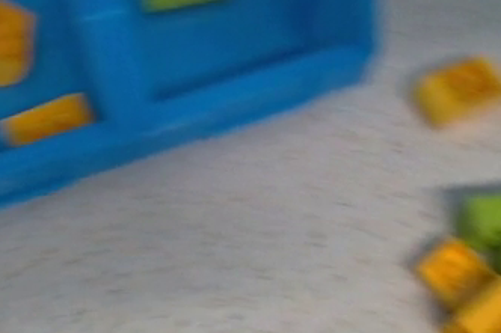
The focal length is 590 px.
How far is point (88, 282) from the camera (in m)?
0.335
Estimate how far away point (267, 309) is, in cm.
33.1
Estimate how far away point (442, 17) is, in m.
0.434
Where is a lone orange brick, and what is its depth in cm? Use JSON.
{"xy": [461, 89], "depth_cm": 38.0}
